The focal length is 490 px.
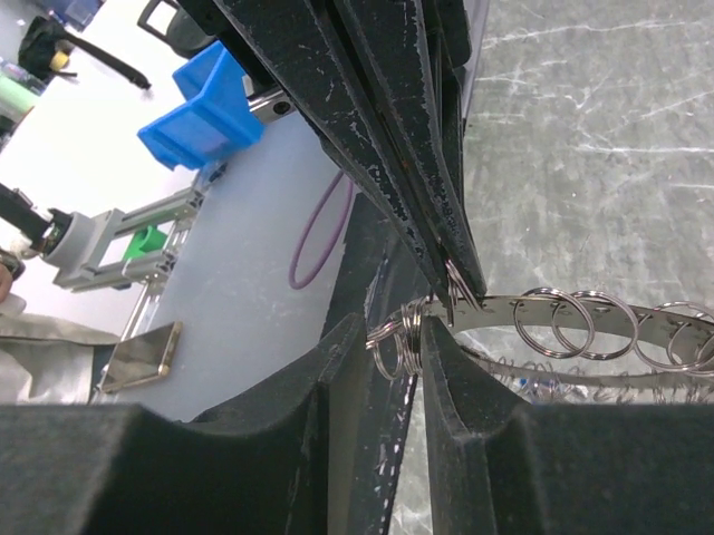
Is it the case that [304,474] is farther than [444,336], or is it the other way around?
[444,336]

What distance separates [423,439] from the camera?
35.6cm

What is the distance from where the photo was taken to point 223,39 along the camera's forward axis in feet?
0.472

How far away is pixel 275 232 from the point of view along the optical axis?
0.630m

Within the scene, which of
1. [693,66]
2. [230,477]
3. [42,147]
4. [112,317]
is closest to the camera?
[230,477]

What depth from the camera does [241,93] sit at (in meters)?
0.770

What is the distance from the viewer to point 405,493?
345 mm

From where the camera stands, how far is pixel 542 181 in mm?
391

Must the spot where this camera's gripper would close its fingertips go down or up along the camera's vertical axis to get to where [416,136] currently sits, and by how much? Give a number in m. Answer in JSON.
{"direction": "up", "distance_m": 0.050}

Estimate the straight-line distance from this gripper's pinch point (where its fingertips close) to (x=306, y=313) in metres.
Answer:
0.367

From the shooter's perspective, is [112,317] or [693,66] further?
[112,317]

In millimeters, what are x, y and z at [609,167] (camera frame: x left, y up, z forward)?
(-195, 77, 354)

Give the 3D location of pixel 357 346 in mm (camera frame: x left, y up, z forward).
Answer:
(0, -19, 117)

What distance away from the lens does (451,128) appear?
0.157 metres

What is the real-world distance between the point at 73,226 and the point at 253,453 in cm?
104.2

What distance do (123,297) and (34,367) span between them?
0.195 meters

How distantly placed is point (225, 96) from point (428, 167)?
0.704 meters

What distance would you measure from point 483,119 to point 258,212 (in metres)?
0.346

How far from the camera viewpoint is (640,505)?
2.7 cm

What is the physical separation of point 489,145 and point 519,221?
0.103m

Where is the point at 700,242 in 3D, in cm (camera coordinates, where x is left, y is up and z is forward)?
(-21.8, 1.6, 28.5)

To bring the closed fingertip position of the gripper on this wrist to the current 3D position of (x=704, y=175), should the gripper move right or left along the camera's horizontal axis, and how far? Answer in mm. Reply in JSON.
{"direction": "right", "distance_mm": 224}

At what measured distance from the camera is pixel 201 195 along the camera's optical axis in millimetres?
840

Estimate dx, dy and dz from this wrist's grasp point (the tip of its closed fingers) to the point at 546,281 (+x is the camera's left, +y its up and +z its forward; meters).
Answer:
(-0.129, 0.008, 0.197)

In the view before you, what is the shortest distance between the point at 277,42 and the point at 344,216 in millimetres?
433

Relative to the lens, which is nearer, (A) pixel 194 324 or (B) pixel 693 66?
(B) pixel 693 66

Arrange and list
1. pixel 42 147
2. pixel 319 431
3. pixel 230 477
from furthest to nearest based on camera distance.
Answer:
1. pixel 42 147
2. pixel 319 431
3. pixel 230 477
